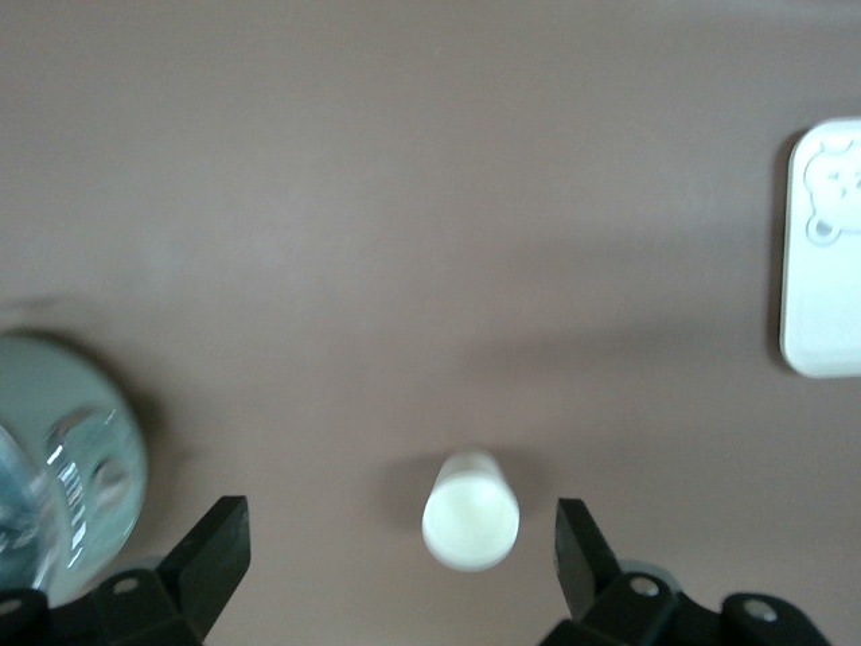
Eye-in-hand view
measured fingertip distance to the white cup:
10.9 inches
